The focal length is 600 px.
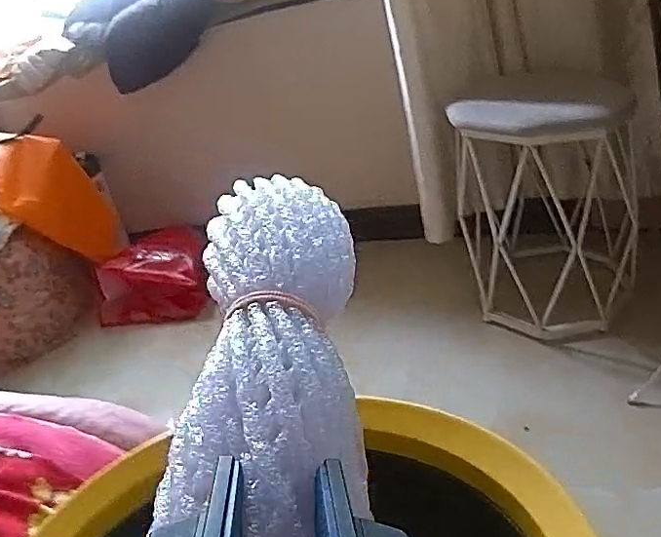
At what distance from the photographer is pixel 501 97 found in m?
0.999

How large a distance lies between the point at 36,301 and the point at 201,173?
1.881 ft

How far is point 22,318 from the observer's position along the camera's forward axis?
1.423m

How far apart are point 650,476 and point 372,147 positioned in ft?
3.248

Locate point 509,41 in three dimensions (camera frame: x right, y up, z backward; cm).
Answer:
(37.3, 47.2, -113.8)

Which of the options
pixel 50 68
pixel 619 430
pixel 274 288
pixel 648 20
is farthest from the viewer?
pixel 50 68

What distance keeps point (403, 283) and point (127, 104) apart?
0.904m

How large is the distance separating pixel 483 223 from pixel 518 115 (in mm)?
362

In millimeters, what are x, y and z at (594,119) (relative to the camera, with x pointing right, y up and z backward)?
(417, 242, -863)

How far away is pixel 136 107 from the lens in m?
1.572

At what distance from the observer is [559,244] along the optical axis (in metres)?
1.321

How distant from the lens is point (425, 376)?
3.606ft

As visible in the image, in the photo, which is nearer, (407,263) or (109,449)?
(109,449)

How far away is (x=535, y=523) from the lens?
0.219 metres

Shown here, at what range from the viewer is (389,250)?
60.31 inches

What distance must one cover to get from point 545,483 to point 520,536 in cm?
2.7

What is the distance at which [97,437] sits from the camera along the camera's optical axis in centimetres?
37.7

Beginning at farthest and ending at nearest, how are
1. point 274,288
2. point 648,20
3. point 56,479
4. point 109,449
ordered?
point 648,20 → point 109,449 → point 56,479 → point 274,288

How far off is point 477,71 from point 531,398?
0.646 metres

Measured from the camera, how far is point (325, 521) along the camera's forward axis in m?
0.097

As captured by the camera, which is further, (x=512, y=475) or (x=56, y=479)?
(x=56, y=479)

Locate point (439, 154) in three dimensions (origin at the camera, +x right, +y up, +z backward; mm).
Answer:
(215, 226, -1156)
